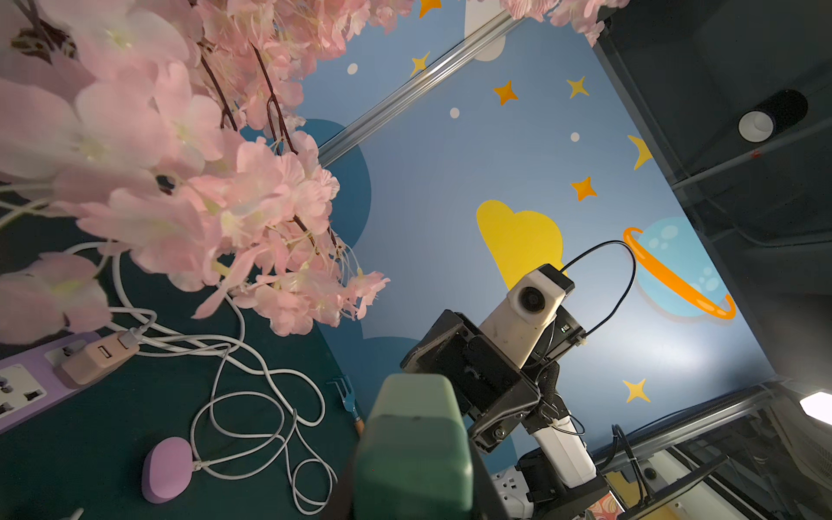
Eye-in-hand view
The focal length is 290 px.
Q1. How far should you strafe to line up with the green charger block?
A1. 0.004 m to the right

